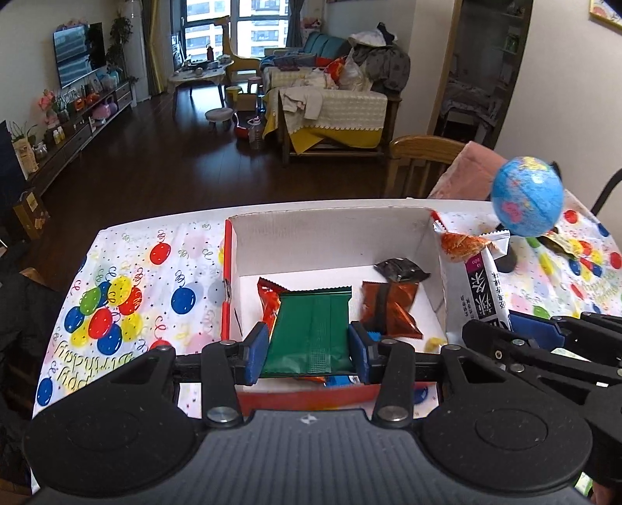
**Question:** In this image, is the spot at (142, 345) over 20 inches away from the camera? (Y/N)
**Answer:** N

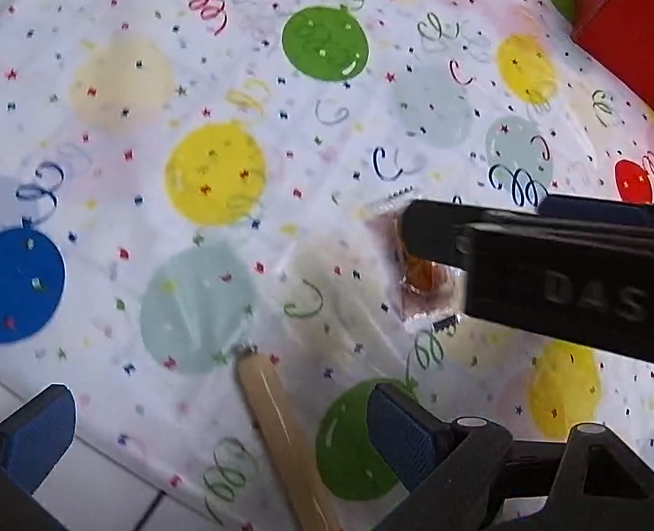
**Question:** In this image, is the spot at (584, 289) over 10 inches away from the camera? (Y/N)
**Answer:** N

